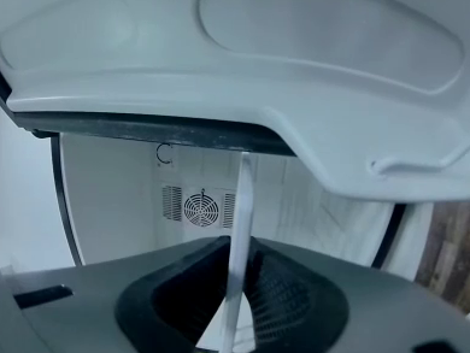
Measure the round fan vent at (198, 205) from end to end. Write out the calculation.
True size: about 8.0 cm
Edge pixels: (190, 195), (211, 223)
Apparent size = sqrt((211 - 190)^2 + (223 - 195)^2) = 35 px
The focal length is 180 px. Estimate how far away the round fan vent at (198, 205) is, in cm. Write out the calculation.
Distance = focal length * true size / apparent size = 180 * 8.0 / 35 = 41.1 cm
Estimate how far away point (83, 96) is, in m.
0.086
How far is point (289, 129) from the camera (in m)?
0.072
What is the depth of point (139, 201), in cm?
35.4
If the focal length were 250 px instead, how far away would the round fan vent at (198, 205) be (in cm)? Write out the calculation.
Distance = focal length * true size / apparent size = 250 * 8.0 / 35 = 57.1 cm
